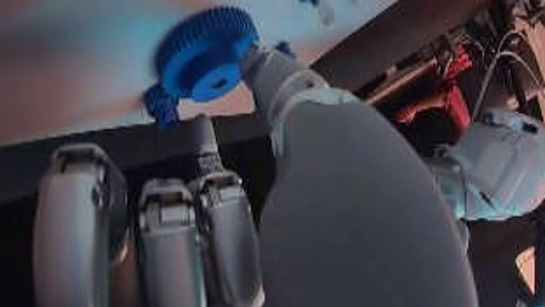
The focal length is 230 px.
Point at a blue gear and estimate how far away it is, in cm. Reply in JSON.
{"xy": [201, 56], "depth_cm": 11.8}
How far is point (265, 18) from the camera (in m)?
0.137
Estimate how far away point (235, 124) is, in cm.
35.6
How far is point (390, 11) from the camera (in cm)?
22.0
